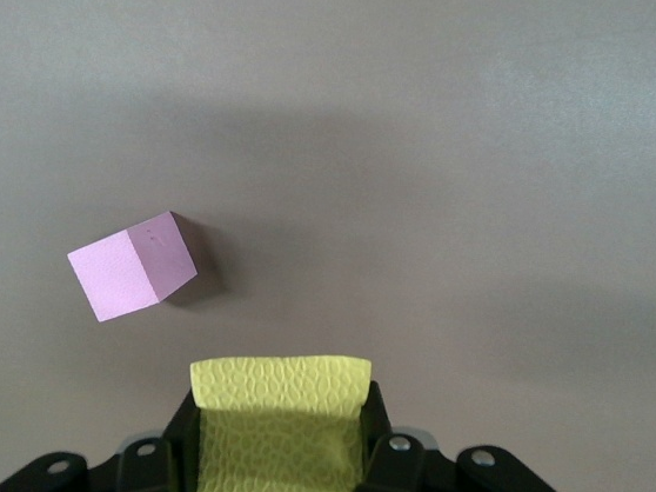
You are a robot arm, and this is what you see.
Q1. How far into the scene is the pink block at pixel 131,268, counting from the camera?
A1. That's 33.6 centimeters.

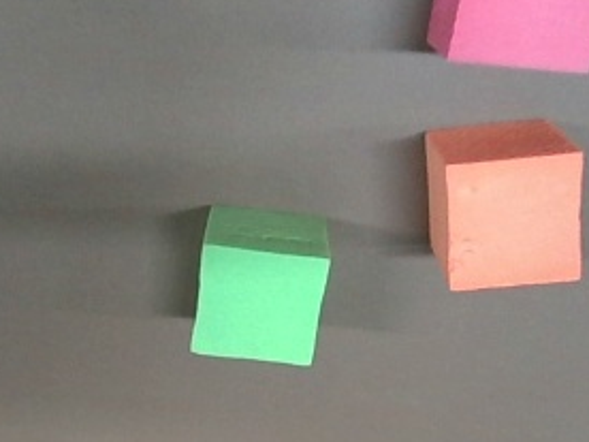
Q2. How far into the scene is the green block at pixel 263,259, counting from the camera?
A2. That's 38.5 centimeters.

